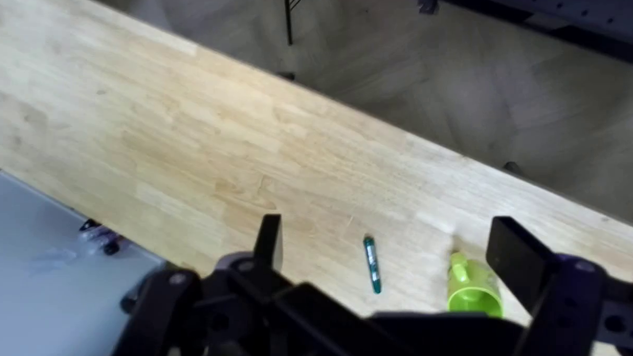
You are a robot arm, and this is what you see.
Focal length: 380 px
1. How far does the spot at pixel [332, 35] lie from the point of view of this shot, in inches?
Depth: 55.3 inches.
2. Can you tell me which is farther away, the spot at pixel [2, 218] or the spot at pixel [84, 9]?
I think the spot at pixel [2, 218].
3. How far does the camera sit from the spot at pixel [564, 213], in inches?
I'd estimate 24.2 inches.
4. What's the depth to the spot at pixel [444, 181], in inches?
The spot at pixel [444, 181] sits about 26.0 inches away.
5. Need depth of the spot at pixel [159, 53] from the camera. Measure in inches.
30.5 inches, roughly.
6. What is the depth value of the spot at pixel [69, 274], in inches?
The camera is 62.7 inches from the spot at pixel [69, 274].
